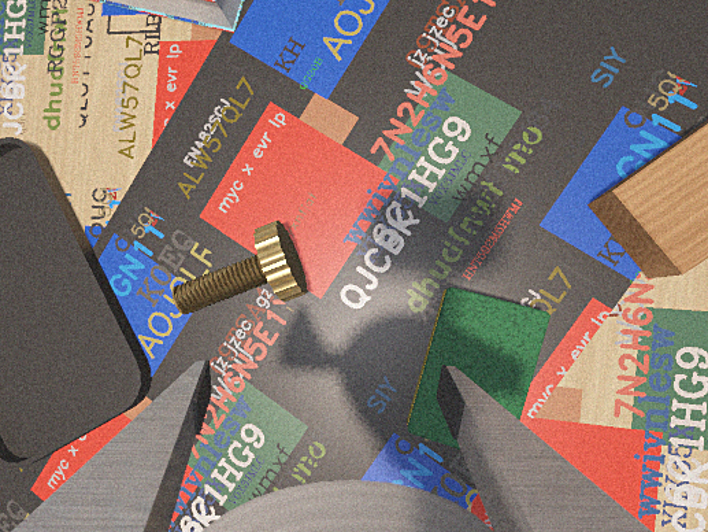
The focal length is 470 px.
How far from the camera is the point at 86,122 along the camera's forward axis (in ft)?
1.10

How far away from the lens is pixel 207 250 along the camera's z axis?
0.32m

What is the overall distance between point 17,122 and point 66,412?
21.9cm

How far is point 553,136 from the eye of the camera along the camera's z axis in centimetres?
30.1

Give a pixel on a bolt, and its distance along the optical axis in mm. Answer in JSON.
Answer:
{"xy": [249, 273], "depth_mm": 279}

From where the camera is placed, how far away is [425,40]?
315 millimetres

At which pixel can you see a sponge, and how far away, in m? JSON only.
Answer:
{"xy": [481, 353], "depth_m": 0.269}

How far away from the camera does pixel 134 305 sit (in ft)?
1.05

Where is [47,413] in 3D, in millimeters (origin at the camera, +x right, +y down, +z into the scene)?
(-222, 107, 315)

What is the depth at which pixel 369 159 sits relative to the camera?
31.1 centimetres

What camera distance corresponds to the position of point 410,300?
11.84 inches

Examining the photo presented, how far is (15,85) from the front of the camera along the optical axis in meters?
0.34

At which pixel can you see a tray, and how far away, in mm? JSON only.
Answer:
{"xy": [21, 305], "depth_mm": 324}

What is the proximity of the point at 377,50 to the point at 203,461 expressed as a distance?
29.4 cm

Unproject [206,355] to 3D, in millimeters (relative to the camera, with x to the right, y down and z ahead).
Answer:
(-101, 62, 311)

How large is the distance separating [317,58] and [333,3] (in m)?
0.04
